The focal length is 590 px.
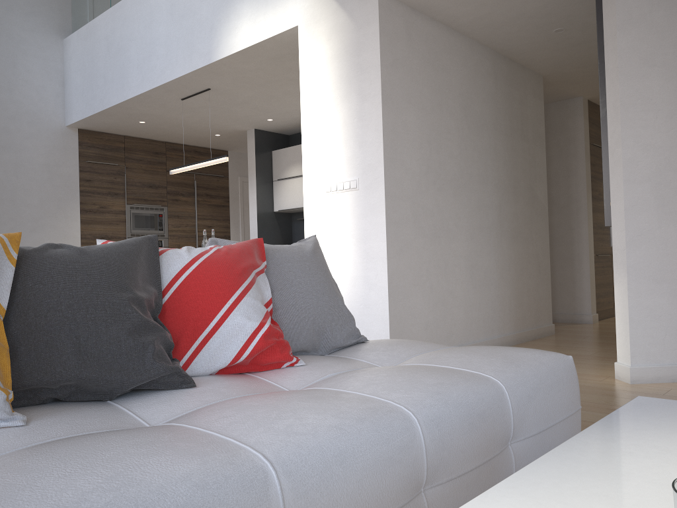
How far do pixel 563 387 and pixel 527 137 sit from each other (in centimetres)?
397

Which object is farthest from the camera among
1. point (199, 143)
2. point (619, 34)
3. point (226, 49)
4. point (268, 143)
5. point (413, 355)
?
point (199, 143)

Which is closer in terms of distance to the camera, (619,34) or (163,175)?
(619,34)

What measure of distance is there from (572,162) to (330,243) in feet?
12.2

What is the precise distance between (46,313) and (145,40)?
5.12 m

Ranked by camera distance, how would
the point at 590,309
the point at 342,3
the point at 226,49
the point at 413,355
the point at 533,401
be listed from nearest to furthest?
the point at 533,401
the point at 413,355
the point at 342,3
the point at 226,49
the point at 590,309

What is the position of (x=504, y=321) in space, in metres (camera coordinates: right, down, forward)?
(1.39, 0.56, 4.92)

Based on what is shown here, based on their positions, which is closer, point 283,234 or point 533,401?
point 533,401

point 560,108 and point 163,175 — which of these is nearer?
point 560,108

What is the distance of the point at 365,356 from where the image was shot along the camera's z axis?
6.46ft

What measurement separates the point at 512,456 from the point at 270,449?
819mm

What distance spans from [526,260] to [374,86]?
92.5 inches

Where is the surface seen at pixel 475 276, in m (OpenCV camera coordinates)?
(1.07, 0.18, 4.58)

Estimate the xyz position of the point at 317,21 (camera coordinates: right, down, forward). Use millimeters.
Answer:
(-148, -1653, 4170)

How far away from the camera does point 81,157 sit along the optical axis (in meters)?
7.17

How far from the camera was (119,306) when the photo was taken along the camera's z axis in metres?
1.43

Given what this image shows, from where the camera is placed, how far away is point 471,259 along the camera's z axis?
4.55 meters

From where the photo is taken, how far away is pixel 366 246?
12.7 ft

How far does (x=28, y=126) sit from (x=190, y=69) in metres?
2.70

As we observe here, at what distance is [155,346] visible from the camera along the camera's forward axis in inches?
56.5

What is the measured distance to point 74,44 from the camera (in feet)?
22.5

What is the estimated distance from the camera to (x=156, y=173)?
7.92m

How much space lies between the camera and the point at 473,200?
4.61 meters
